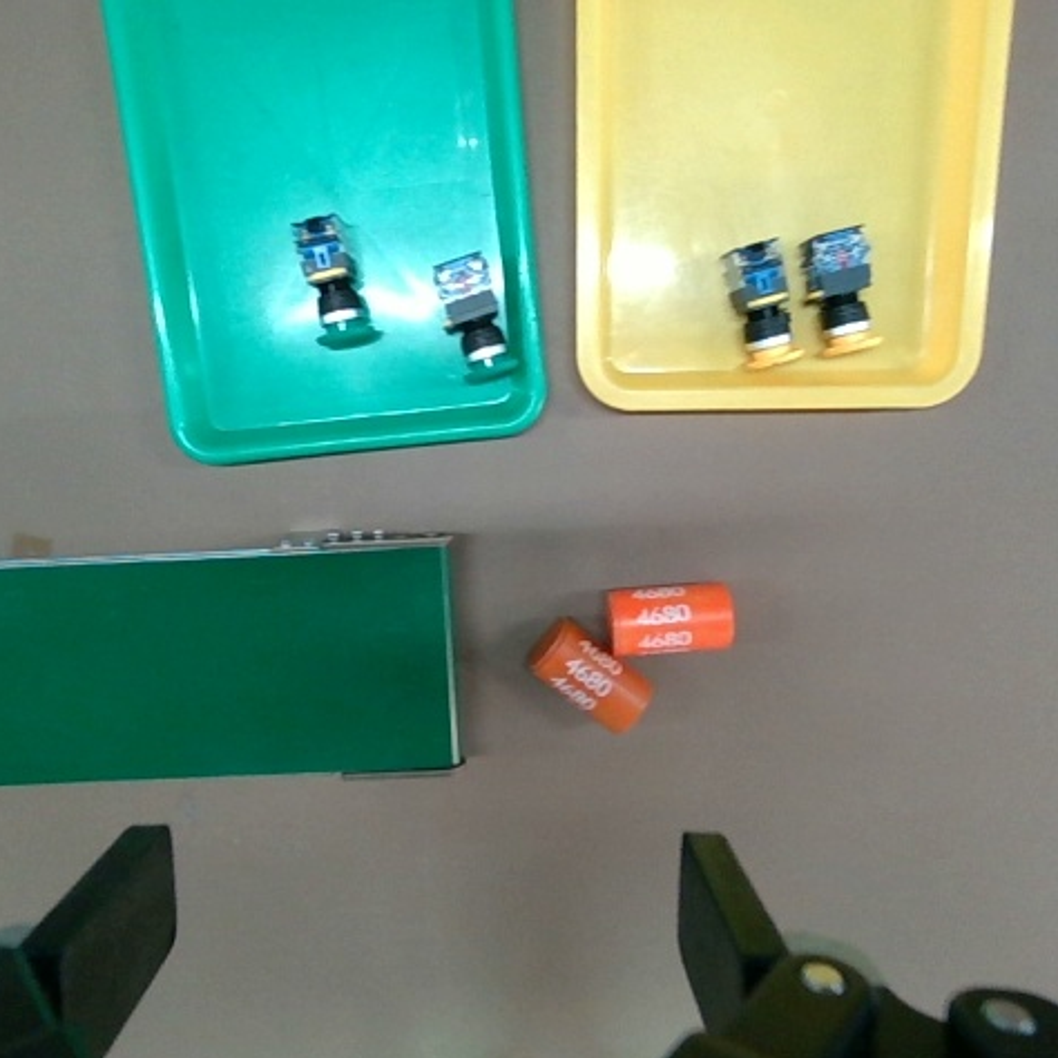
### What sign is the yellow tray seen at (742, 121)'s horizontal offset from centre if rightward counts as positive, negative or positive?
positive

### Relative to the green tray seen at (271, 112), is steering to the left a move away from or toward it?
toward

